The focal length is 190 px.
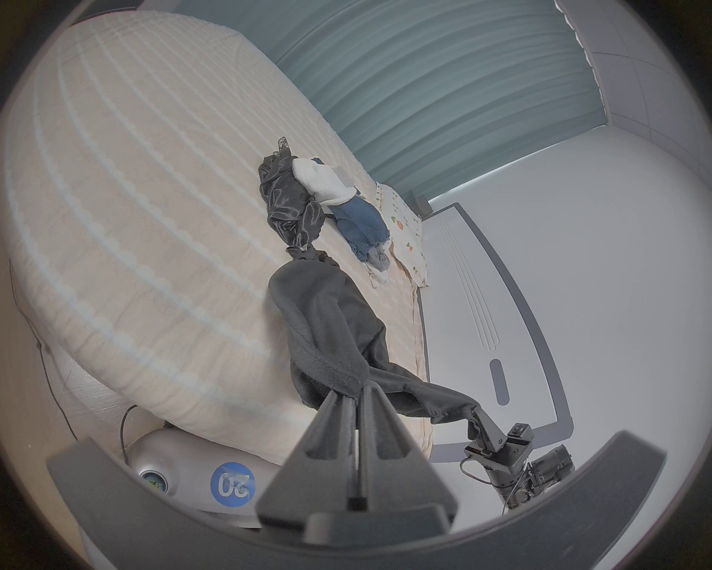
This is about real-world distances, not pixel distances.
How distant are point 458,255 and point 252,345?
1016 mm

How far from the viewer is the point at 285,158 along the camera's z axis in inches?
14.76

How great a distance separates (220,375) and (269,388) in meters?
0.070

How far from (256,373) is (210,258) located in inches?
6.76

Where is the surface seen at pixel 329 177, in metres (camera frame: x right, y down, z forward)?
(-0.061, -0.261, 0.431)

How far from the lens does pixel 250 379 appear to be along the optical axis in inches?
8.55

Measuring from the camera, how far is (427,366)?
2.223ft

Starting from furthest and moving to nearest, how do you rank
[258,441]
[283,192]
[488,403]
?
[488,403] > [283,192] > [258,441]

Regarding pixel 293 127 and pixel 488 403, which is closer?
pixel 488 403

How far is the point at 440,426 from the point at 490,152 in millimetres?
1918

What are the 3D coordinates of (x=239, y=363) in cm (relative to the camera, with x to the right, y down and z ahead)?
(-14.9, 10.2, 21.5)

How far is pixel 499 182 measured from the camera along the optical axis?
3.712 feet

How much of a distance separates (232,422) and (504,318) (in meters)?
0.816

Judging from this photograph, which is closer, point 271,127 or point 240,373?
point 240,373

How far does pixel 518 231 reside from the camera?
79.1 centimetres

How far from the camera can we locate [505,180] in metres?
1.104

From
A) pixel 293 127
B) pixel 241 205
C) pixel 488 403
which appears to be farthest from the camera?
pixel 293 127

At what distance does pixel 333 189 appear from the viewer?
0.435 meters

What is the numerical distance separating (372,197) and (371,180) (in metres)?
0.260

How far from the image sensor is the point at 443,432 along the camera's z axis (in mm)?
495

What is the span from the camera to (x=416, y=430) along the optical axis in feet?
1.595

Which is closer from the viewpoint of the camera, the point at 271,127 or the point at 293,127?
the point at 271,127

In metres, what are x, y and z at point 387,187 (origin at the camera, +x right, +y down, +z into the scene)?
(0.216, -0.647, 1.188)
